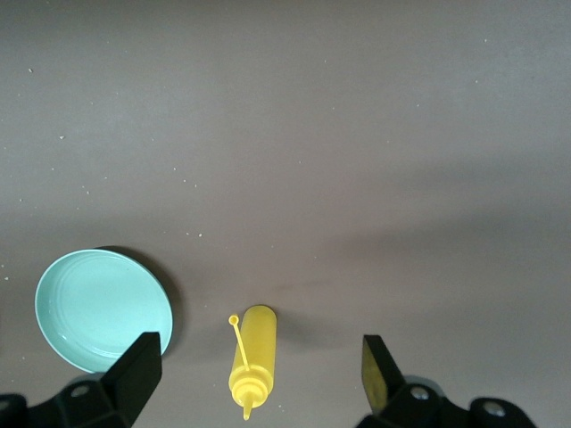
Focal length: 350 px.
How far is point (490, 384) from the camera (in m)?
0.503
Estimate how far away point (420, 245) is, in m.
0.461
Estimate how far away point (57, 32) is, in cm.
42.6
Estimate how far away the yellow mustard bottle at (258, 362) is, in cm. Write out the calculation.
True size ≈ 4.5 cm
Opposite edges: (234, 362), (274, 362)
Size in the image = 274 - 234 = 40 px
Depth = focal length · true size / size in the image = 350 · 4.5 / 40 = 39.4 cm
